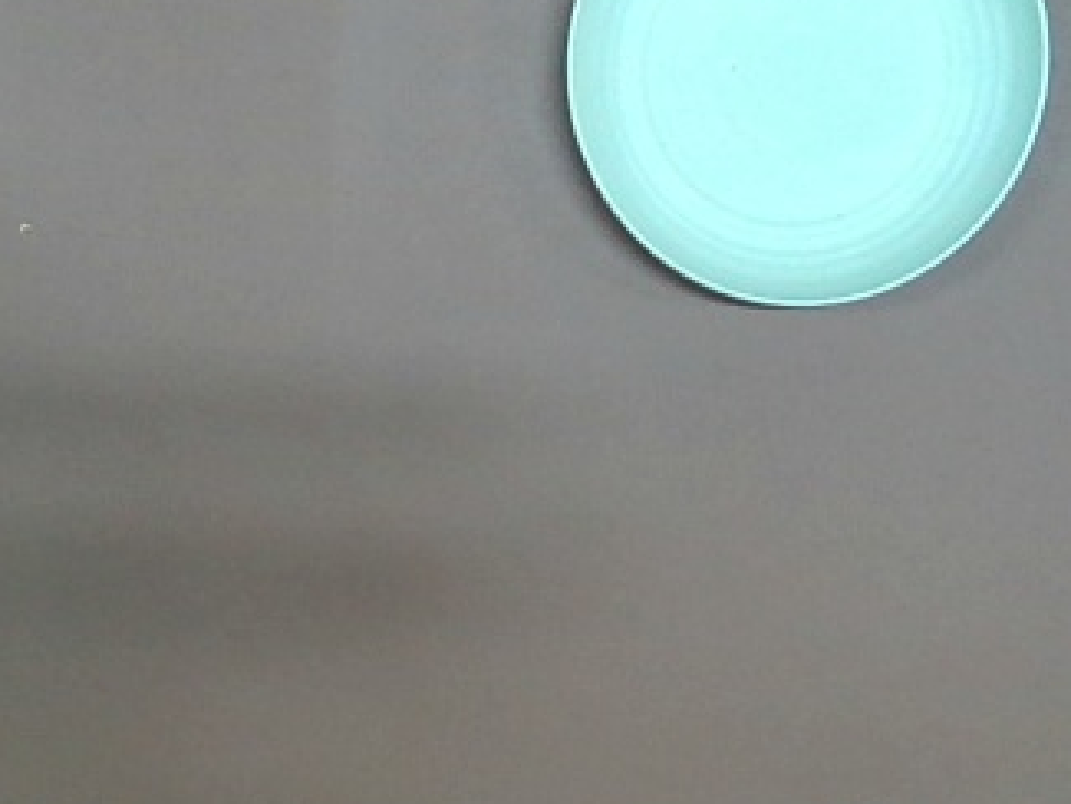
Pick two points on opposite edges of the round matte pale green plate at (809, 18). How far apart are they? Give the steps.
Physical size ≈ 22.1 cm
Opposite edges: (568, 60), (1046, 60)
Size in the image = 1046 - 568 = 478 px
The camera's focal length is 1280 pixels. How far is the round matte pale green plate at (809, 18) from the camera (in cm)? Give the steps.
Distance from the camera = focal length * physical size / size in the image = 1280 * 22.1 / 478 = 59.2 cm
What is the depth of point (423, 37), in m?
0.615
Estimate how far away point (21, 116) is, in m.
0.625
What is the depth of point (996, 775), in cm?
65.2
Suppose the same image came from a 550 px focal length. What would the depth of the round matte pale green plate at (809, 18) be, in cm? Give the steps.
Distance from the camera = focal length * physical size / size in the image = 550 * 22.1 / 478 = 25.4 cm
